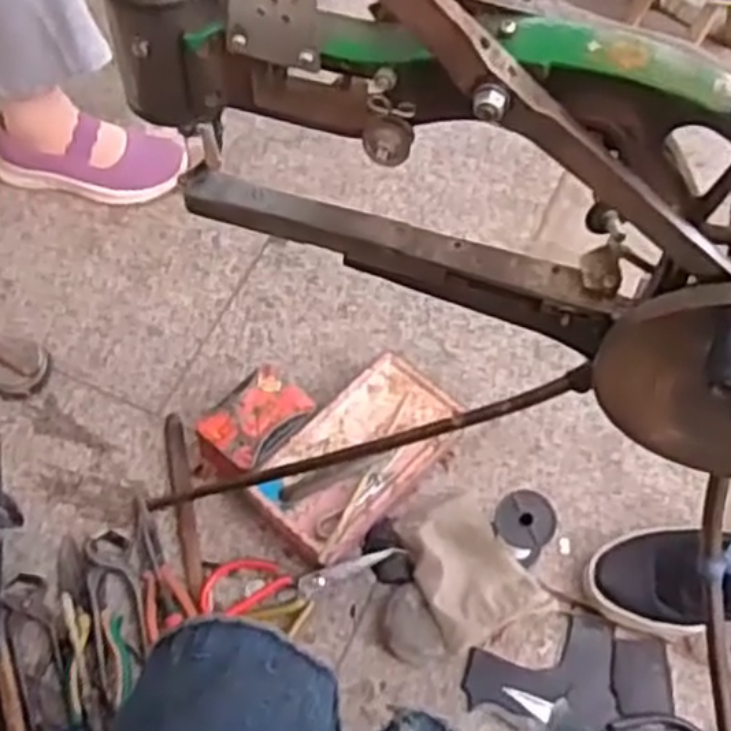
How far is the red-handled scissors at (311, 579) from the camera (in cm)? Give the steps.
Opposite edges: (198, 603), (400, 549)
Actual size across the view ≈ 21.8 cm
Apparent size = sqrt((400 - 198)^2 + (603 - 549)^2) = 209 px
Focal length ≈ 920 px
Depth = focal length * actual size / apparent size = 920 * 21.8 / 209 = 96.0 cm
